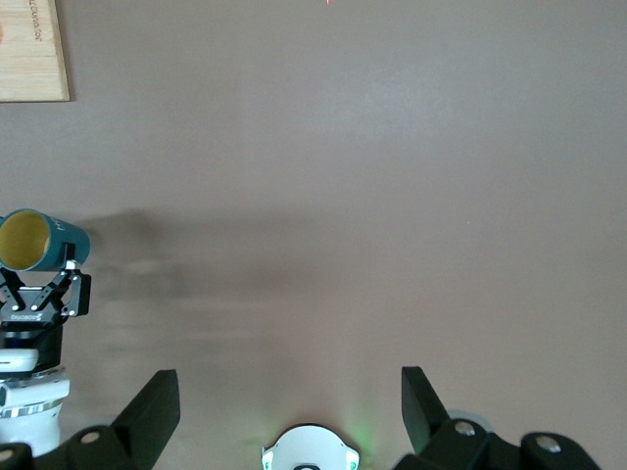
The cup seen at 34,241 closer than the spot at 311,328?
Yes.
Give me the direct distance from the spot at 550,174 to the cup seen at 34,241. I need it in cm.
76.7 cm.
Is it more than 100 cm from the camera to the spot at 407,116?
No.
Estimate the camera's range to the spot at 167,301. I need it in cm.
67.4 cm.
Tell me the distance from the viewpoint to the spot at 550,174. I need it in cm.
60.6 cm.
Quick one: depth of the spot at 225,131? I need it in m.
0.605 m.
